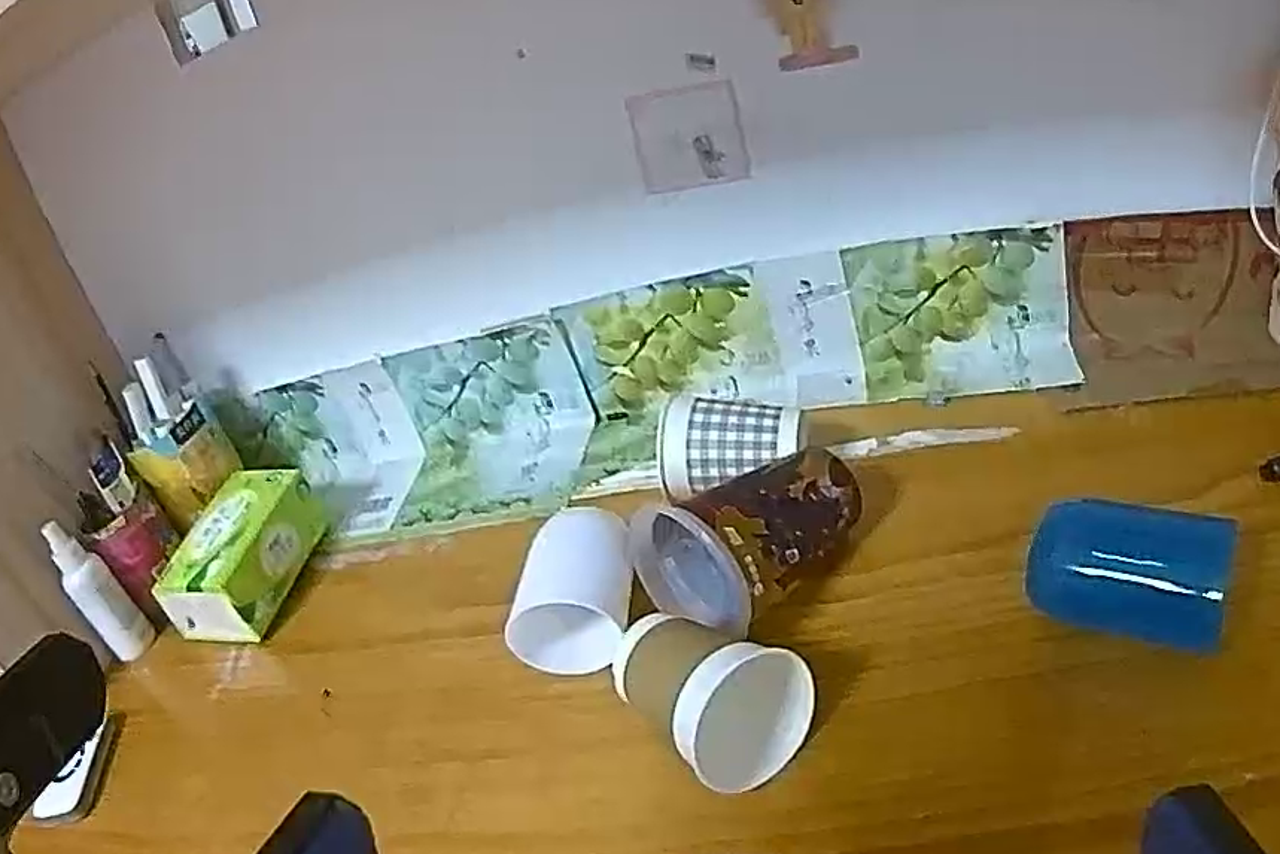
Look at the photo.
> To grasp the blue plastic cup at (1130, 576), what opening width is needed?
a: 11 cm
b: 7 cm
b
